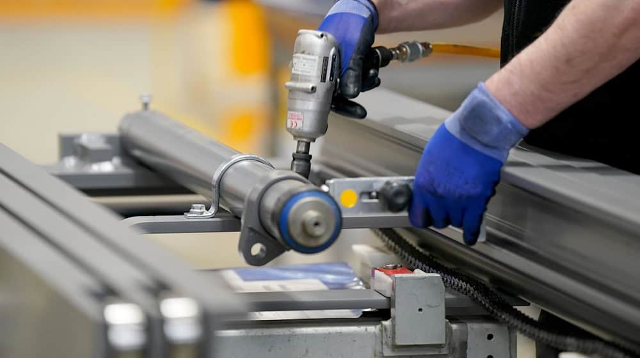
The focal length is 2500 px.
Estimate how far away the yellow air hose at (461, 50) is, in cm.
337.8
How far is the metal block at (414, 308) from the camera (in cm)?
291.0
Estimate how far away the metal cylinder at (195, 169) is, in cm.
300.9
